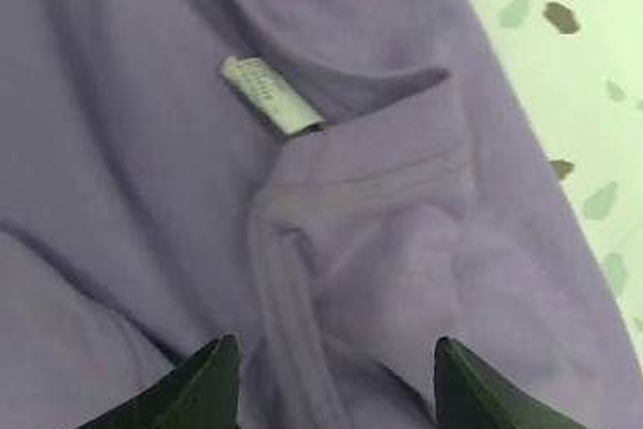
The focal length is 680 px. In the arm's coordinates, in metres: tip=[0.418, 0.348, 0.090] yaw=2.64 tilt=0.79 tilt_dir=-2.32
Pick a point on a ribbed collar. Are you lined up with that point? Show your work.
Ribbed collar: pixel (301, 311)
Spot straight below the gripper: (299, 316)
Gap right in the picture ≈ 0.000 m
Gap up in the picture ≈ 0.001 m
Picture right, in the arm's axes = (cos(yaw), sin(yaw)) = (cos(2.64), sin(2.64)) = (-0.877, 0.481)
Picture up, in the arm's axes = (-sin(yaw), cos(yaw)) = (-0.481, -0.877)
Move = gap right × picture right + gap up × picture up = 0.000 × (-0.877, 0.481) + 0.001 × (-0.481, -0.877) = (0.000, -0.001) m
Target = tip + move = (0.418, 0.348) + (0.000, -0.001) = (0.418, 0.347) m
Length of the move = √(0.000² + (-0.001)²) = 0.001 m
Lined up (within 0.02 m)? 0.001 < 0.02, so yes
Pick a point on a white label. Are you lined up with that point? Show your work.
White label: pixel (272, 94)
Spot straight below the gripper: (299, 316)
Gap right in the picture ≈ -0.005 m
Gap up in the picture ≈ 0.063 m
Picture right, in the arm's axes = (cos(yaw), sin(yaw)) = (cos(2.64), sin(2.64)) = (-0.877, 0.481)
Picture up, in the arm's axes = (-sin(yaw), cos(yaw)) = (-0.481, -0.877)
Move = gap right × picture right + gap up × picture up = -0.005 × (-0.877, 0.481) + 0.063 × (-0.481, -0.877) = (-0.026, -0.058) m
Target = tip + move = (0.418, 0.348) + (-0.026, -0.058) = (0.392, 0.290) m
Length of the move = √((-0.026)² + (-0.058)²) = 0.064 m
Lined up (within 0.02 m)? 0.064 ≥ 0.02, so no
